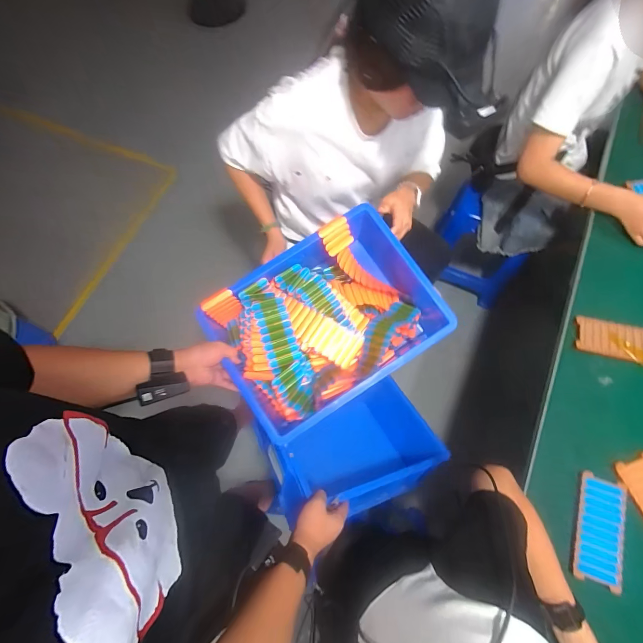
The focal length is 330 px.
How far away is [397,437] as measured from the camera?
3.091 feet

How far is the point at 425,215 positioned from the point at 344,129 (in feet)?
3.66

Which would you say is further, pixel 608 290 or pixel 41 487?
pixel 608 290

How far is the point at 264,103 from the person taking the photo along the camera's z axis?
2.116 ft

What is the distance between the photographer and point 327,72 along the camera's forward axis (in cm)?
58.6

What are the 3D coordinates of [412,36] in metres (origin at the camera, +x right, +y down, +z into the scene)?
(0.123, -0.386, 0.450)

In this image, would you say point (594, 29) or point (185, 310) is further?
point (185, 310)

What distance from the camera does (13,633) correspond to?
0.21 meters

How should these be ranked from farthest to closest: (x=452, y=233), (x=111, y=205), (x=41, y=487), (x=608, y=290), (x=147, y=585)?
(x=111, y=205), (x=452, y=233), (x=608, y=290), (x=147, y=585), (x=41, y=487)

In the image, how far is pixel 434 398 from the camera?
160.0 centimetres

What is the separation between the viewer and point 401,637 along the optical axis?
0.45m

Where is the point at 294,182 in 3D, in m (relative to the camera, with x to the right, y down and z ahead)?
(-0.062, -0.318, 0.760)

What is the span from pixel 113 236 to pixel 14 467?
239.0 centimetres

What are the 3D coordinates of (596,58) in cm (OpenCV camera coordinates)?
(56.6, -54.2, 68.5)

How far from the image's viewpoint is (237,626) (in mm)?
407

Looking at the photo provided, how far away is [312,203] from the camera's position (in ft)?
2.72

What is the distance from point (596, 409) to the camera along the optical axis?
697mm

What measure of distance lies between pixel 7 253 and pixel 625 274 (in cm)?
304.6

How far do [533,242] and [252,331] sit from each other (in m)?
0.98

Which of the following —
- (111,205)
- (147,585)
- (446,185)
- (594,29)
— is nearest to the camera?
(147,585)

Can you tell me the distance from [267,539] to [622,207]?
39.59 inches

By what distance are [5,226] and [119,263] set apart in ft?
2.13

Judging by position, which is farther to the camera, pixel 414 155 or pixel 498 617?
pixel 414 155
